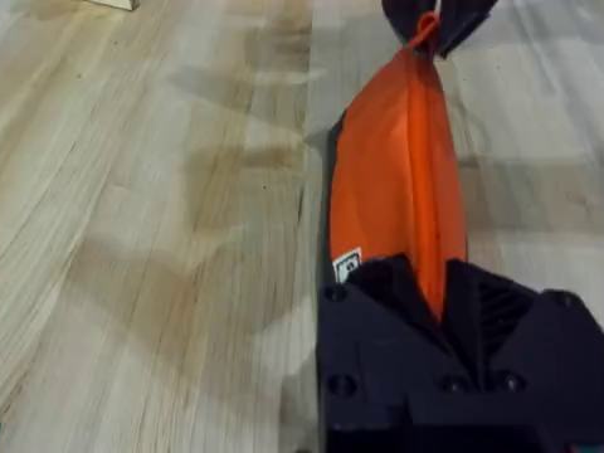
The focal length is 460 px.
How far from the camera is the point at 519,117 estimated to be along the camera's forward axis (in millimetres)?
393

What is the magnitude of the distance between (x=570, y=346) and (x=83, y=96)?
38.4cm

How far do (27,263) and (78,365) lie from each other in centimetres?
7.9

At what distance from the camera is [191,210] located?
312 millimetres

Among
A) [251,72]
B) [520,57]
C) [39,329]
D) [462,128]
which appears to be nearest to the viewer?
[39,329]

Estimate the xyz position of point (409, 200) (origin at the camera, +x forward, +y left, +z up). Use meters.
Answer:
(0.213, -0.050, 0.012)

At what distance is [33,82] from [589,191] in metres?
0.451

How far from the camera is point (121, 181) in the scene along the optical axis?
324mm

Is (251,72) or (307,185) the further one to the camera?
(251,72)

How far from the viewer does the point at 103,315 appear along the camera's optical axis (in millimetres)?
264

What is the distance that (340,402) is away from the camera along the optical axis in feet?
0.321

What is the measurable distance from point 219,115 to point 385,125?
0.578 ft

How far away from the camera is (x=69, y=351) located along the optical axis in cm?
25.0

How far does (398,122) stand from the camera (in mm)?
231

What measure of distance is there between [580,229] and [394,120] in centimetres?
18.4

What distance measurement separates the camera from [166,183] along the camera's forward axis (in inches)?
12.82

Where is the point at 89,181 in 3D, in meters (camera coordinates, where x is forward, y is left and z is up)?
(0.322, 0.148, 0.031)

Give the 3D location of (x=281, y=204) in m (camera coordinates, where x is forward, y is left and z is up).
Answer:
(0.320, 0.014, 0.015)

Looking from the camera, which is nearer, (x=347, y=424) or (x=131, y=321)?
(x=347, y=424)

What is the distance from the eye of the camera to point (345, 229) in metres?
0.250

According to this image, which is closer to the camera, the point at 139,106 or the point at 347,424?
the point at 347,424

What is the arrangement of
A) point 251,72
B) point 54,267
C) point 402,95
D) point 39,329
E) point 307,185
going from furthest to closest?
1. point 251,72
2. point 307,185
3. point 54,267
4. point 39,329
5. point 402,95

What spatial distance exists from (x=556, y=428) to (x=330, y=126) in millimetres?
312
